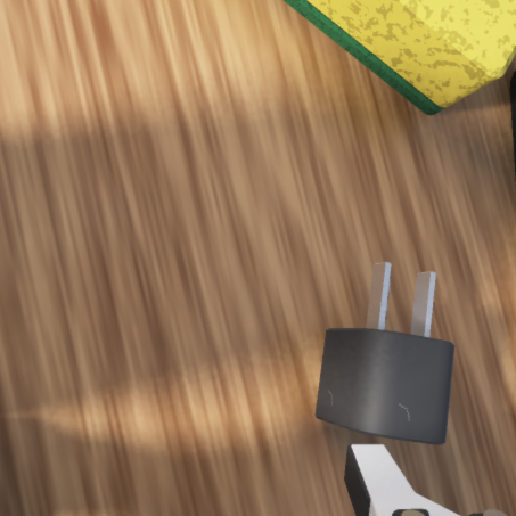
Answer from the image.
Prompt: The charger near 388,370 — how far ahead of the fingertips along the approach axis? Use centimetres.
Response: 1 centimetre

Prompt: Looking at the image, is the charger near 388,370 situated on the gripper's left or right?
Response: Right

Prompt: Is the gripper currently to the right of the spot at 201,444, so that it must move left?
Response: No

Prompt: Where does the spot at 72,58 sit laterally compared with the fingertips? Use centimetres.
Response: 2 centimetres to the left

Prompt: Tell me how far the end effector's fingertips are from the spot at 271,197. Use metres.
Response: 0.08 metres

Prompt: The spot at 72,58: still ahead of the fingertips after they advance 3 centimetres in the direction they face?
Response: Yes

